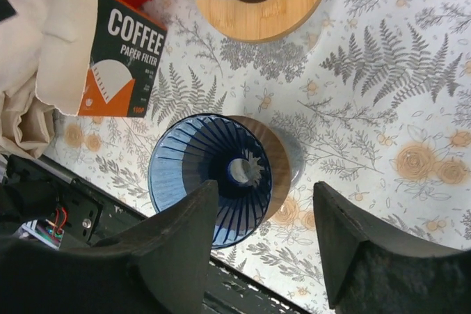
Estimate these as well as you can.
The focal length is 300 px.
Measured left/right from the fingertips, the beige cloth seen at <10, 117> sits 36 cm to the left.
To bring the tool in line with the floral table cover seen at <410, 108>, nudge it right.
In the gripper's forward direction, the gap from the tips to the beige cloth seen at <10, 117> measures 22 cm.
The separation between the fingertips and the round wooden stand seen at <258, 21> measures 16 cm.
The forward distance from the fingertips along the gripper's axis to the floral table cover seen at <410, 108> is 18 cm.
